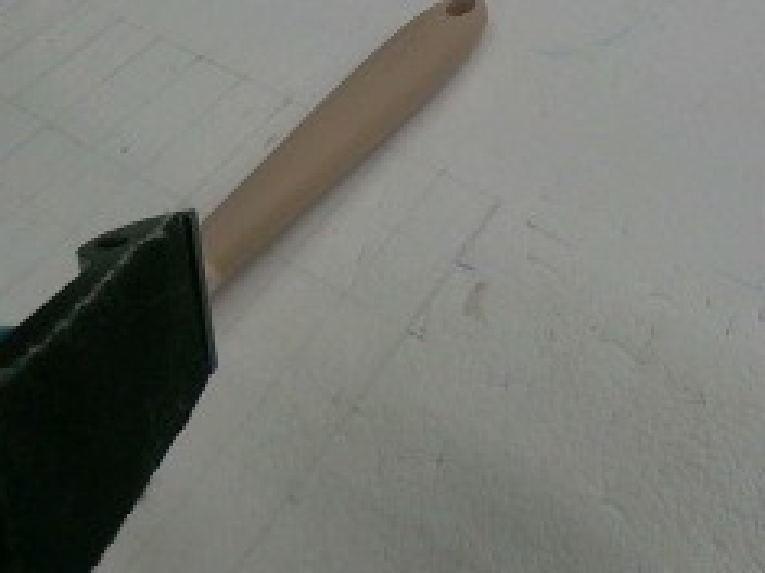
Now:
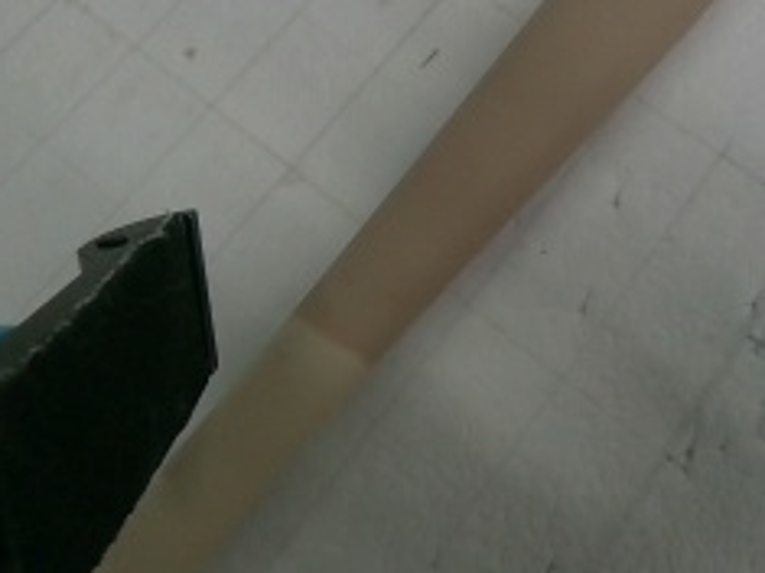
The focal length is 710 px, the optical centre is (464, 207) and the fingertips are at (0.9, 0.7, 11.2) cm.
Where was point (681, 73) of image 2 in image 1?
[418, 134]
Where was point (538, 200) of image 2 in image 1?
[331, 203]
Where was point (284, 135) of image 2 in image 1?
[180, 185]
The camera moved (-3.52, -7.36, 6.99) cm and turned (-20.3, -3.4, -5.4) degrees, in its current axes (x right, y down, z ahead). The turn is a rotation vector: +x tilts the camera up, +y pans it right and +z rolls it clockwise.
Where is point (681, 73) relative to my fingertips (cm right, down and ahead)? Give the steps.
Match in image 1: (418, 134)
Lens distortion: small
Without the rotation = (418, 134) rotated by (20.3, 3.4, 5.4) degrees = (479, -144)
Shift in y = -144 − 73 = -217 px
Pixels from centre = -144 − 207 = -351 px
Depth = (focal length × move down − pixels from centre × move ahead) / shift = (710 × (-7.36) − (-351) × 6.99) / (-217) = (-5225.6 − (-2453.49)) / (-217) = -2772.11 / (-217) = 12.8 cm
Right of the camera = (x − centre x) × depth / focal length = (681 − 464) × 12.8 / 710 = 3.9 cm
Down from the camera = (y − centre y) × depth / focal length = (73 − 207) × 12.8 / 710 = -2.4 cm
From the fingertips = (right, down, depth) − fingertips = (3.9, -2.4, 12.8) − (0.9, 0.7, 11.2) = (3.0, -3.1, 1.6) cm
Between the fingers? no
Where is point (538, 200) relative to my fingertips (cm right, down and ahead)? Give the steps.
Match in image 1: (331, 203)
Lens distortion: small
Without the rotation = (331, 203) rotated by (20.3, 3.4, 5.4) degrees = (380, -70)
Shift in y = -70 − 200 = -270 px
Pixels from centre = -70 − 207 = -277 px
Depth = (focal length × move down − pixels from centre × move ahead) / shift = (710 × (-7.36) − (-277) × 6.99) / (-270) = (-5225.6 − (-1936.23)) / (-270) = -3289.37 / (-270) = 12.2 cm
Right of the camera = (x − centre x) × depth / focal length = (538 − 464) × 12.2 / 710 = 1.3 cm
Down from the camera = (y − centre y) × depth / focal length = (200 − 207) × 12.2 / 710 = -0.1 cm
From the fingertips = (right, down, depth) − fingertips = (1.3, -0.1, 12.2) − (0.9, 0.7, 11.2) = (0.4, -0.8, 1.0) cm
Between the fingers? maybe
